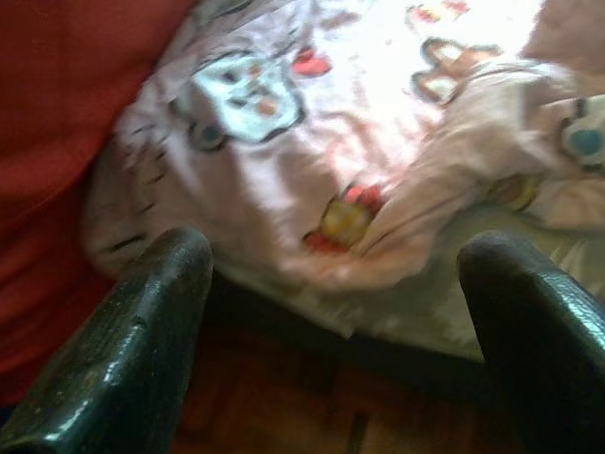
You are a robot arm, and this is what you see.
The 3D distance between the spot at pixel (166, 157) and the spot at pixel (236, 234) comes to thirteen centimetres.
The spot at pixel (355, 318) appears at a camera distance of fifty-one centimetres.
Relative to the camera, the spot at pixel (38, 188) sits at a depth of forty-six centimetres.
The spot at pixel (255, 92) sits fifty-one centimetres from the camera.
